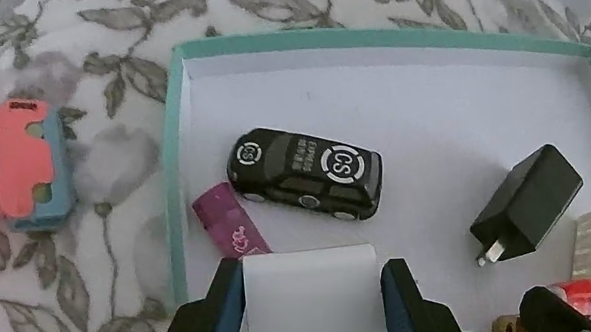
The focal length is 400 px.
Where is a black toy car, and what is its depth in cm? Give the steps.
Pixel: (308, 173)
Edge pixels: (229, 156), (381, 188)
Size in the image = sqrt((381 - 229)^2 + (188 - 156)^2) = 155 px
Actual size: about 7.1 cm
Distance from the camera = focal length * actual size / size in the image = 400 * 7.1 / 155 = 18.3 cm
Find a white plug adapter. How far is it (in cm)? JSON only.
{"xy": [315, 319], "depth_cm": 11.0}
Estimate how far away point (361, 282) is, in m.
0.117
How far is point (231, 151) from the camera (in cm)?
18.6
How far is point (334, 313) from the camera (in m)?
0.111
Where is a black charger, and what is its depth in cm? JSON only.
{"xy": [530, 205], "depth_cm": 16.5}
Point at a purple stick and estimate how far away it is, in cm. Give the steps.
Pixel: (233, 225)
Edge pixels: (211, 239), (248, 215)
Size in the image = sqrt((248 - 211)^2 + (239 - 215)^2) = 44 px
Actual size: about 2.0 cm
Distance from the camera = focal length * actual size / size in the image = 400 * 2.0 / 44 = 18.2 cm
